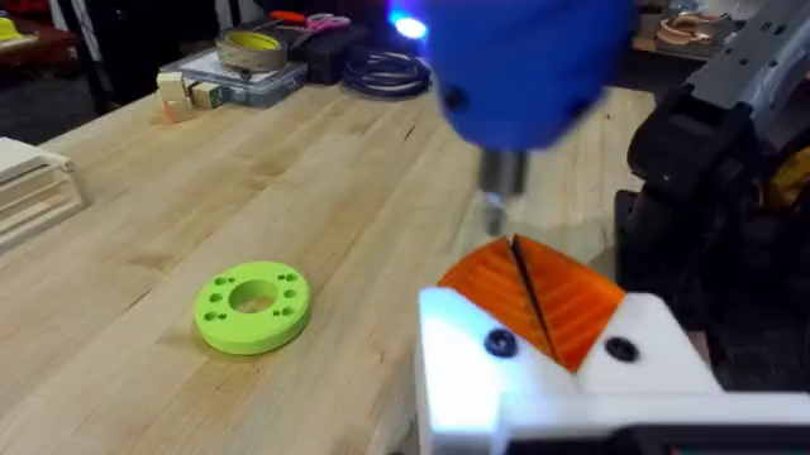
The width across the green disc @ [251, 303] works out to 8.5cm.
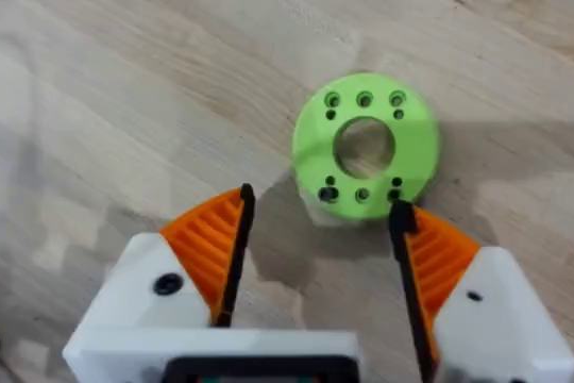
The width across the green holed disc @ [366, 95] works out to 8.7cm.
